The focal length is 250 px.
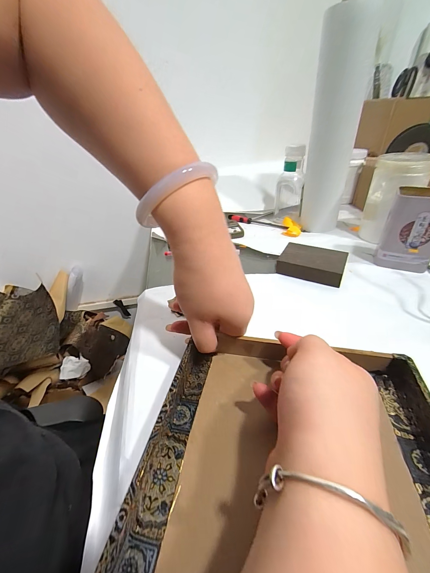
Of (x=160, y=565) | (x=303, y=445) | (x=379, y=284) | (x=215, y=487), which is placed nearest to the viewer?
(x=303, y=445)

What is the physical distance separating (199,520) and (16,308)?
87.9 centimetres

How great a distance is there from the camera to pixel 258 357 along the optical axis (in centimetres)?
27.3

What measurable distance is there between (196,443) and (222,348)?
94 mm

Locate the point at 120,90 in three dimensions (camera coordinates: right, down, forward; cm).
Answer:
(-7.4, -15.2, 19.7)

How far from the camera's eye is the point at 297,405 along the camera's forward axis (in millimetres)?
135

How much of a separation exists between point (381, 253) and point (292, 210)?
10.52 inches

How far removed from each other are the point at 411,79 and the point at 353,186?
247 mm

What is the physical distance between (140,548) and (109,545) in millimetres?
28

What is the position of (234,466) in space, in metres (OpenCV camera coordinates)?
(0.015, 0.135, 0.190)

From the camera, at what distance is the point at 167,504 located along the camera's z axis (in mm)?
174

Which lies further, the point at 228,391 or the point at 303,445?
the point at 228,391

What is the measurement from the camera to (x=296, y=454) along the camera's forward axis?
117 millimetres

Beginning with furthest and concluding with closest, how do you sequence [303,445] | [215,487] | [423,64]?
[423,64], [215,487], [303,445]

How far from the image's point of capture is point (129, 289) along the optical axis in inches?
36.86

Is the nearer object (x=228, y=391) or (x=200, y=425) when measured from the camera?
(x=200, y=425)

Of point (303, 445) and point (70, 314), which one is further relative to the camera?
point (70, 314)

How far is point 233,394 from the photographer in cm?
23.9

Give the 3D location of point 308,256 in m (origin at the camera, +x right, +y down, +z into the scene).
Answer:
(0.152, -0.049, 0.410)

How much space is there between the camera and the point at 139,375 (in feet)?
0.89

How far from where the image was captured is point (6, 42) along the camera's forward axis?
19.1 centimetres

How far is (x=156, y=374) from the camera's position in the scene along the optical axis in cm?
26.7

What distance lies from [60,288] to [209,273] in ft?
2.52
